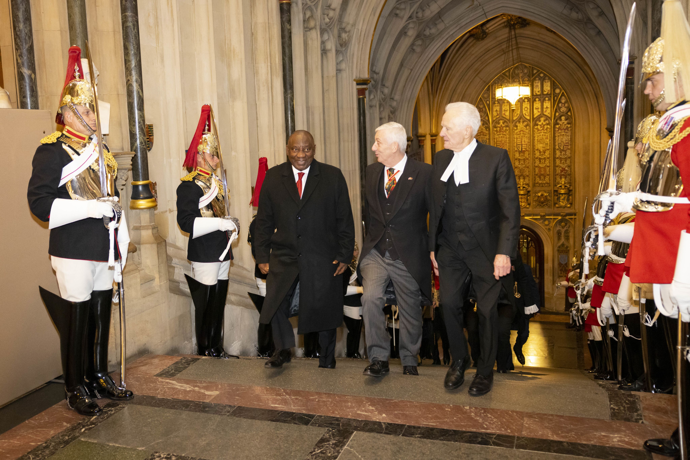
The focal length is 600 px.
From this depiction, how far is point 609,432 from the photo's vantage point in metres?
2.67

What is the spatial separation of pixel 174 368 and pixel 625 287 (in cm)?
307

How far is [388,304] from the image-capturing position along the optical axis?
3.86 meters

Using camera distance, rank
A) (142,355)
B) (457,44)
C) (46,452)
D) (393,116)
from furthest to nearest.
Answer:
(457,44), (393,116), (142,355), (46,452)

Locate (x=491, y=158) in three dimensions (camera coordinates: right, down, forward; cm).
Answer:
(81, -39, 331)

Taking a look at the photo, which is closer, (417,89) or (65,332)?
(65,332)

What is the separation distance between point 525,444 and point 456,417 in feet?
1.37

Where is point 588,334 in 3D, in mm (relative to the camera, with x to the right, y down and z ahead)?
(2852, 1225, 7020)

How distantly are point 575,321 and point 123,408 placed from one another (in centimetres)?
547

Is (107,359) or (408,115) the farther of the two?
(408,115)

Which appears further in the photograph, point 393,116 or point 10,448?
point 393,116

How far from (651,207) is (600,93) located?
639 inches

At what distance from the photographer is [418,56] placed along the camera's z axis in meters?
15.0

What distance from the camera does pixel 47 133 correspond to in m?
3.76

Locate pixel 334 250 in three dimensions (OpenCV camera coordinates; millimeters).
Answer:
(-68, 135, 3928)

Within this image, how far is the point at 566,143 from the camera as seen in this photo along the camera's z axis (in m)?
18.4

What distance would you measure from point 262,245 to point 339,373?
0.98 m

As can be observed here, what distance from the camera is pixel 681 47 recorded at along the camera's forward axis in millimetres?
2289

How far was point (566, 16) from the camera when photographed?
14.1 meters

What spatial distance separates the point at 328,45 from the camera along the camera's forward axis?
10.2 m

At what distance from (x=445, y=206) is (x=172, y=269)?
2.65 metres

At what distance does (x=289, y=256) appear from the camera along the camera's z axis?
3.88 metres

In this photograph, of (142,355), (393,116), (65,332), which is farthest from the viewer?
(393,116)
